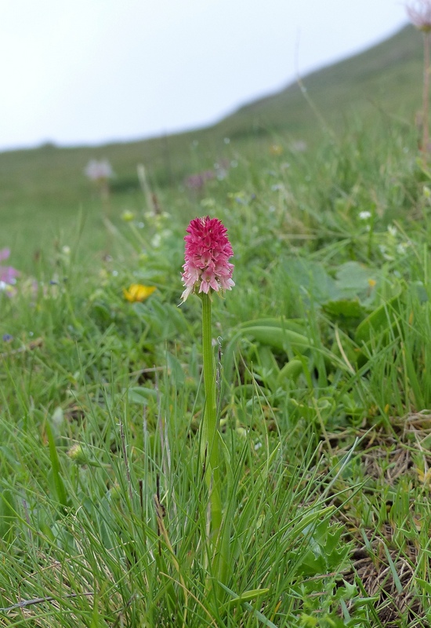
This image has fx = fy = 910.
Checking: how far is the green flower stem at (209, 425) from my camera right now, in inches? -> 16.8
